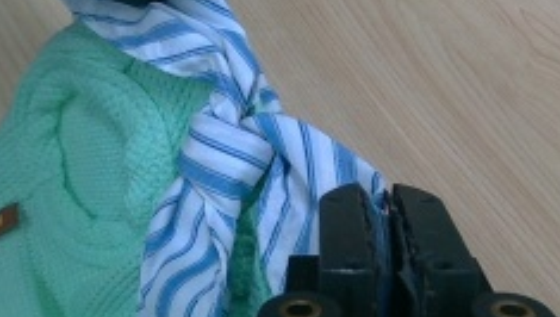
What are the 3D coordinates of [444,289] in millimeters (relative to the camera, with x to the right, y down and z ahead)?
(23, 18, 69)

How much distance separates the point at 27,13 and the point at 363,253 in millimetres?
233

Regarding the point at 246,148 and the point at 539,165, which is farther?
the point at 539,165

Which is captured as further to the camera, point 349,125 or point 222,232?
point 349,125

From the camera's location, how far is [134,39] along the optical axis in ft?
0.459

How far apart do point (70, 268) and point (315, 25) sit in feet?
0.488

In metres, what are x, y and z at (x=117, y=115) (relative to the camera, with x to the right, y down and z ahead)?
(-0.041, -0.011, 0.140)

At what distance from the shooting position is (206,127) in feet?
0.333

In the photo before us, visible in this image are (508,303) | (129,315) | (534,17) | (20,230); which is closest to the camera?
(508,303)

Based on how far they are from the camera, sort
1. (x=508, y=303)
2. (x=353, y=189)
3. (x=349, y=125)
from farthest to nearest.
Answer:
(x=349, y=125) → (x=353, y=189) → (x=508, y=303)

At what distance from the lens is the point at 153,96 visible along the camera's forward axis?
13.8cm

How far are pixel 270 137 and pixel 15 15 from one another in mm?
200

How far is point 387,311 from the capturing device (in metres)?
0.081

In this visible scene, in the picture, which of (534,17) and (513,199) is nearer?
(513,199)

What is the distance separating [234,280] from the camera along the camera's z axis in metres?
0.099

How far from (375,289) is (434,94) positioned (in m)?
0.170

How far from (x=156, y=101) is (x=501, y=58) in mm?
170

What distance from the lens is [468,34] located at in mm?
243

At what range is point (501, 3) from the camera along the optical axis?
252 millimetres

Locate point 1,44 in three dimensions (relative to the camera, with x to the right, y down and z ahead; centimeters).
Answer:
(-12.1, -5.0, 24.4)

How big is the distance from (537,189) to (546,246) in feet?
0.081

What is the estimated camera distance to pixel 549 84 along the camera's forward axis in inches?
8.96

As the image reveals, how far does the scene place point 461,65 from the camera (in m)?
0.234
